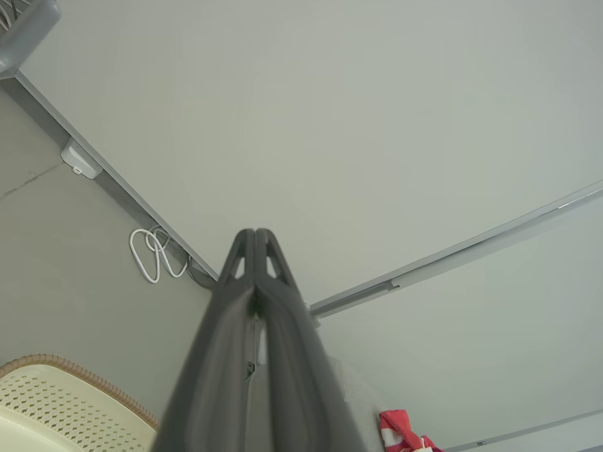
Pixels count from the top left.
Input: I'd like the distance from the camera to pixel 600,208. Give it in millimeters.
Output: 812 millimeters.
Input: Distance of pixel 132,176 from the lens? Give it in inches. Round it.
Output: 28 inches from the camera.
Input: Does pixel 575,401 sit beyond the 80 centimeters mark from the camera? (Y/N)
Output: Y
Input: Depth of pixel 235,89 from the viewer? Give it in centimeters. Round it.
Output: Roughly 62 centimeters.
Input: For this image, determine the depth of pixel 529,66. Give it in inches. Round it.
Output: Depth: 25 inches.
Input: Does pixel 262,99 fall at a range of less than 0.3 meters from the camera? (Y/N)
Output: N
